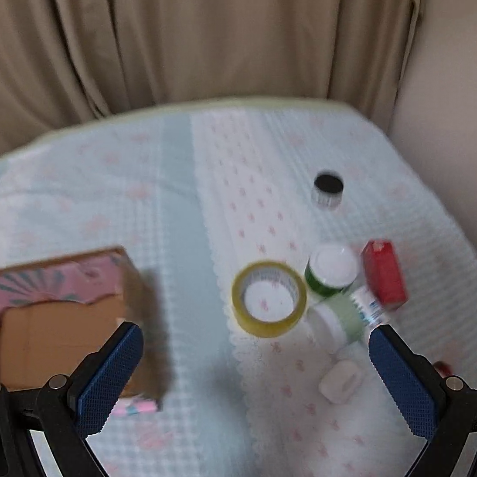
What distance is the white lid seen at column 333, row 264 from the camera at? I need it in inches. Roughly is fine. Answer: 14 inches
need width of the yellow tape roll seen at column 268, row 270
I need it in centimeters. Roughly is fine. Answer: 10 centimeters
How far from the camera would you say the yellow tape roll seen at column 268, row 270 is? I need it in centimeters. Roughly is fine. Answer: 38 centimeters
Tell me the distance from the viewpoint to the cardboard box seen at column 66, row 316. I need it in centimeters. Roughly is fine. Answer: 32 centimeters
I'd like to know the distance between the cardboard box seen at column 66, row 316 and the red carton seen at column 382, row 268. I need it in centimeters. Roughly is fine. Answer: 47 centimeters
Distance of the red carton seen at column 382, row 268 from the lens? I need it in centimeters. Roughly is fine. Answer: 35 centimeters
